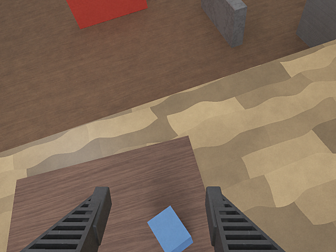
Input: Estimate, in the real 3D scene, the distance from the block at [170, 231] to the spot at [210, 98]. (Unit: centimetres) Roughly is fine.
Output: 22
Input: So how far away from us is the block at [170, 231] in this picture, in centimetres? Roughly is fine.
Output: 26
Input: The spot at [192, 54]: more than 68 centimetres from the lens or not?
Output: Yes.
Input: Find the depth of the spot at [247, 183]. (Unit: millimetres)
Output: 320
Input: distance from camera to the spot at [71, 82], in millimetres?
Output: 1546
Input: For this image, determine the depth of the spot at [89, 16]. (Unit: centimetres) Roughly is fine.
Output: 180
